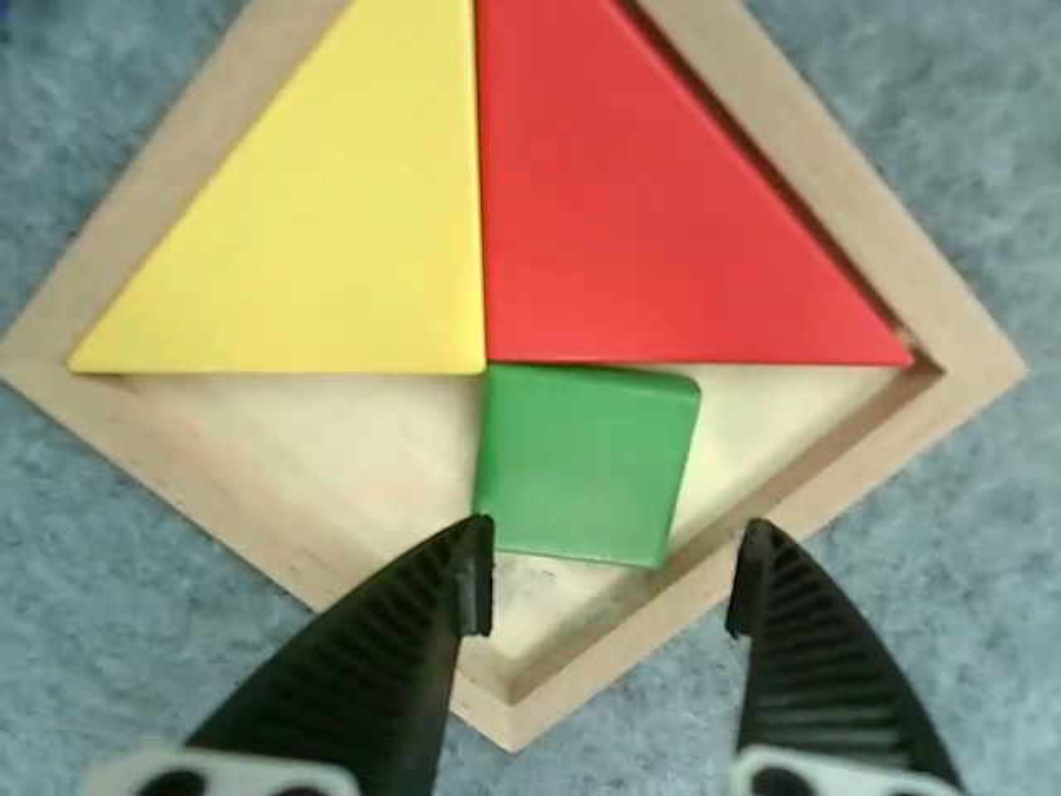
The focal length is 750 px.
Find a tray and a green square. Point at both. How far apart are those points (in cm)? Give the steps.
Tray: at (927, 400), depth ~ 12.1 cm
Green square: at (584, 463), depth ~ 12.6 cm
Offset across the image ~ 5.6 cm
Depth offset = 12.6 - 12.1 = 0.5 cm
Total distance = sqrt(offset across the image**2 + depth offset**2) = sqrt(5.6**2 + 0.5**2) = 5.6 cm
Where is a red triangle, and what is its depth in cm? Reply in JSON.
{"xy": [645, 218], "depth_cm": 11.1}
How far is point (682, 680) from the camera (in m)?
0.155
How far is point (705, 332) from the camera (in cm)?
11.7
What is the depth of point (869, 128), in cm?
11.3
